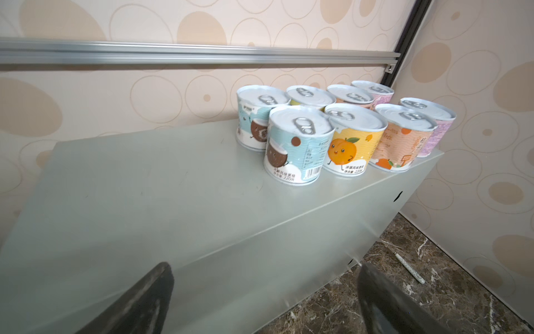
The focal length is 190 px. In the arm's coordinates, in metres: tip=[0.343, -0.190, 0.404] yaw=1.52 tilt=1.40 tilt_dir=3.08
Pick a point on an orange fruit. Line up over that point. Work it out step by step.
Orange fruit: pixel (342, 150)
Going straight down, the gripper lands at: (255, 312)
Offset right in the image ≈ 0.096 m
Offset up in the image ≈ 0.143 m
Image right, in the arm's axes = (cos(yaw), sin(yaw)) = (cos(1.52), sin(1.52)) = (0.051, 0.999)
Image up, in the arm's axes = (-sin(yaw), cos(yaw)) = (-0.999, 0.051)
Move = offset right · image right + offset up · image up = 0.096 · (0.051, 0.999) + 0.143 · (-0.999, 0.051) = (-0.138, 0.103) m
Goal = tip + move = (0.343, -0.190) + (-0.138, 0.103) = (0.205, -0.087) m
Length of the move = √((-0.138)² + 0.103²) = 0.172 m
Lined up before the move (within 0.02 m)? 0.172 ≥ 0.02, so no
